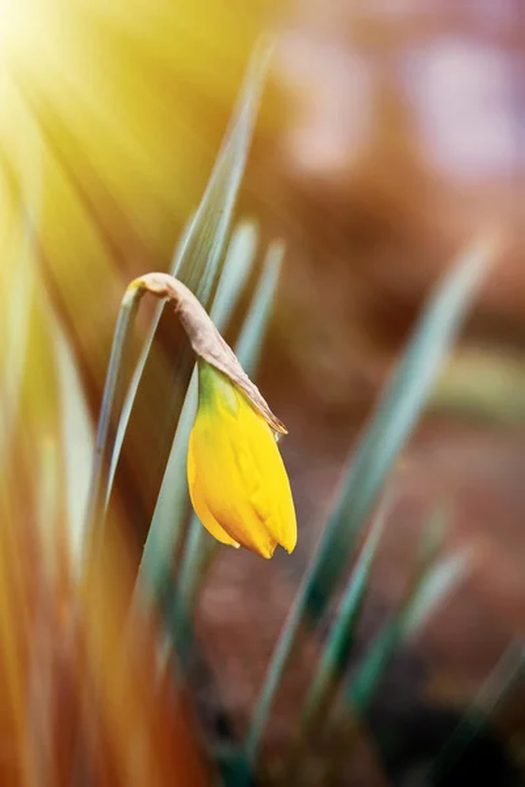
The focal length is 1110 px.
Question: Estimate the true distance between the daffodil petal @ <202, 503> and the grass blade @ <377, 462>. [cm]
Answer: 8.0

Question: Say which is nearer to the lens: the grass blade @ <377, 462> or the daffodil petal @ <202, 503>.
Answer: daffodil petal

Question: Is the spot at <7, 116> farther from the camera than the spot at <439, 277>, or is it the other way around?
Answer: spot at <439, 277>

